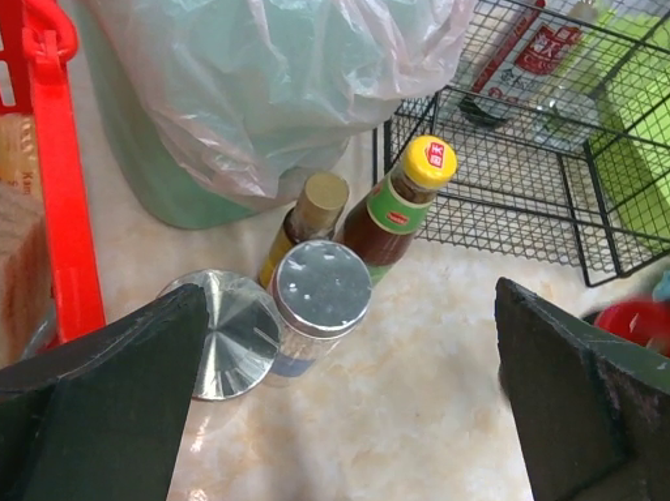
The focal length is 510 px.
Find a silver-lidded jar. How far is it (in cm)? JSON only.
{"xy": [321, 287], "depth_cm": 29.1}
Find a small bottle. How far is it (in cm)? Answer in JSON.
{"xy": [380, 228], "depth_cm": 35.0}
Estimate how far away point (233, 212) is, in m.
0.435
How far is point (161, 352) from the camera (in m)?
0.114
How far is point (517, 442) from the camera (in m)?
0.440
